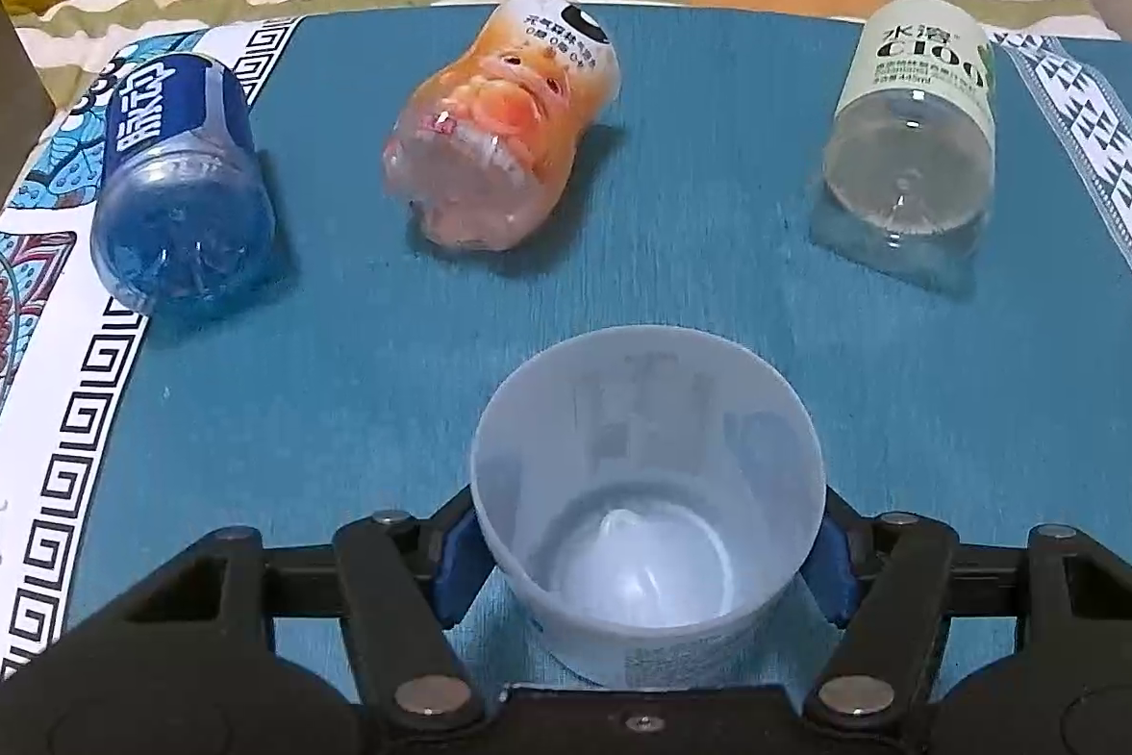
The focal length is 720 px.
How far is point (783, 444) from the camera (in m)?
0.135
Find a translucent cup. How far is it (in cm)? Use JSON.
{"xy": [651, 505], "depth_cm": 17.8}
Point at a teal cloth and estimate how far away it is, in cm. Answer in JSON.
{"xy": [709, 255], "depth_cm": 25.2}
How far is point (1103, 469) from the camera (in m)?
0.208
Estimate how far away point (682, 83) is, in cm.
31.1
